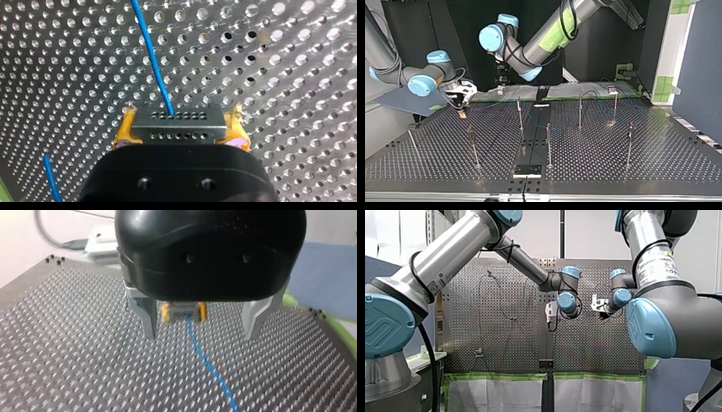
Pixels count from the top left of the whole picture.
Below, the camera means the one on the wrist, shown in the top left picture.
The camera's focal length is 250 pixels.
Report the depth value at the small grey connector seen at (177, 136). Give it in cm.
Approx. 11.6 cm
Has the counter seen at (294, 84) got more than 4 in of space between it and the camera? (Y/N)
Y
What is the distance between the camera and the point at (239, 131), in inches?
Approx. 4.7 in
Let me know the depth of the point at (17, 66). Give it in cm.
Approx. 32.1 cm
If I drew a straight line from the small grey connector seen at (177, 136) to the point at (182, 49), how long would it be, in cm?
Approx. 13.6 cm
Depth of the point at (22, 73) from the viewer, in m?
Approx. 0.327 m
